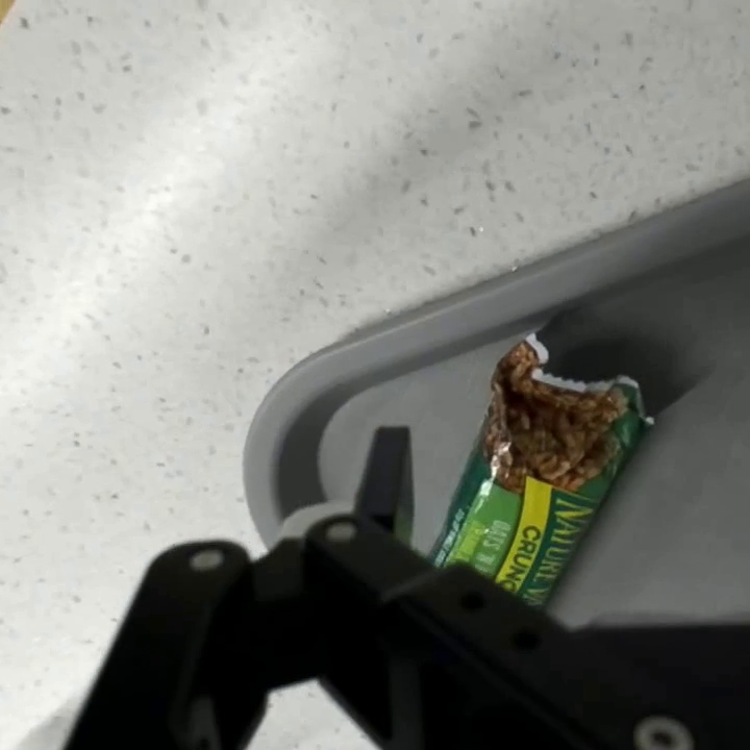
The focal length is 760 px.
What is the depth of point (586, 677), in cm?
7.7
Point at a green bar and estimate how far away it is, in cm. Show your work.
Location: (550, 458)
Edge pixels: (475, 444), (602, 504)
Apparent span = √((602 - 475)² + (504 - 444)²) = 140 px
Physical span ≈ 4.1 cm
Distance = focal length · physical span / apparent span = 760 · 4.1 / 140 = 22.3 cm
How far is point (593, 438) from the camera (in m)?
0.217
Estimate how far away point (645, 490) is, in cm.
24.3
